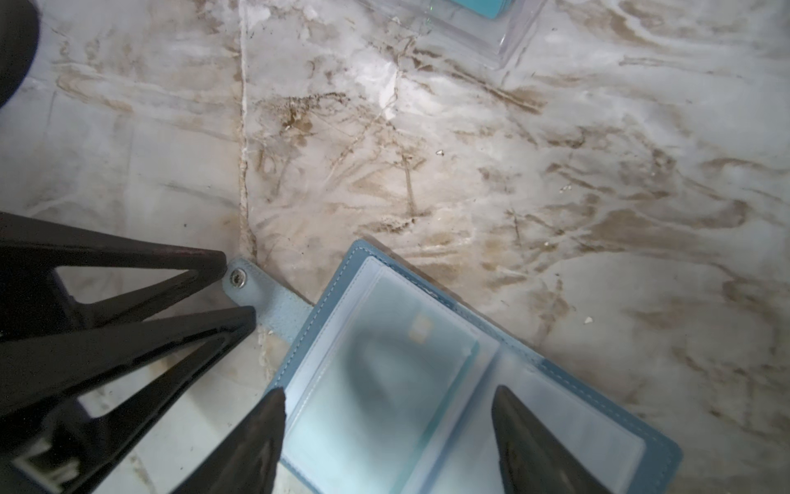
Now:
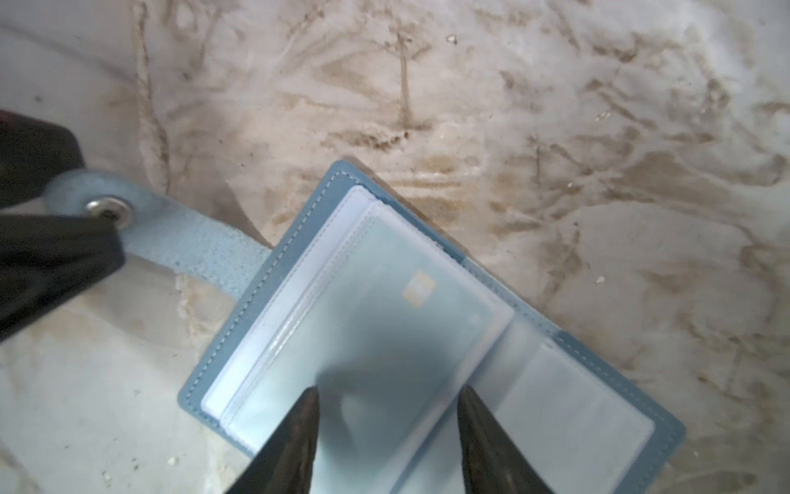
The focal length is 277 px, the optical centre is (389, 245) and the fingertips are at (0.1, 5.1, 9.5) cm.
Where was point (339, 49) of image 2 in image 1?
[364, 170]
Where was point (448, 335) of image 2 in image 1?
[447, 365]
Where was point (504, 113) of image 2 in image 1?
[484, 196]
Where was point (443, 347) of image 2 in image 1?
[444, 374]
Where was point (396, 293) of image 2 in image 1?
[403, 334]
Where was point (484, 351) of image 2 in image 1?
[479, 377]
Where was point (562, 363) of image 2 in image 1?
[543, 384]
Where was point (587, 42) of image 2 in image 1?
[542, 139]
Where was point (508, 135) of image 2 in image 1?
[490, 212]
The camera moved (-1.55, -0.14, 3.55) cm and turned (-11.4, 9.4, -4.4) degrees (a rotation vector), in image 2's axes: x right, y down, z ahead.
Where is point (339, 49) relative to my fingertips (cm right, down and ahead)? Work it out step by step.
Same point in image 1: (364, 170)
Lens distortion: small
With the camera's turn undone = (364, 170) rotated by (11.4, -9.4, 4.4) degrees = (322, 99)
Shift in y = 99 - 49 = 50 px
Pixels from centre = 99 - 245 = -146 px
Depth = (focal length · move down - pixels from centre · move ahead) / shift = (277 · (-0.14) - (-146) · 3.55) / 50 = (-38.78 - (-518.3)) / 50 = 479.52 / 50 = 9.6 cm
Right of the camera ≈ -1.7 cm
Down from the camera ≈ -6.3 cm
Offset = (right, down, depth) - fingertips = (-1.7, -6.3, 9.6) - (0.1, 5.1, 9.5) = (-1.8, -11.4, 0.1) cm
Between the fingers? no
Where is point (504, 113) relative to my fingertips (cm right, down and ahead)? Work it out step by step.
Same point in image 1: (484, 196)
Lens distortion: small
With the camera's turn undone = (484, 196) rotated by (11.4, -9.4, 4.4) degrees = (445, 146)
Shift in x = 445 - 504 = -59 px
Pixels from centre = 445 - 389 = 56 px
Depth = (focal length · move right - pixels from centre · move ahead) / shift = (277 · (-1.55) - 56 · 3.55) / (-59) = (-429.35 - 198.8) / (-59) = -628.15 / (-59) = 10.6 cm
Right of the camera ≈ 4.4 cm
Down from the camera ≈ -4.7 cm
Offset = (right, down, depth) - fingertips = (4.4, -4.7, 10.6) - (0.1, 5.1, 9.5) = (4.3, -9.8, 1.1) cm
Between the fingers? no
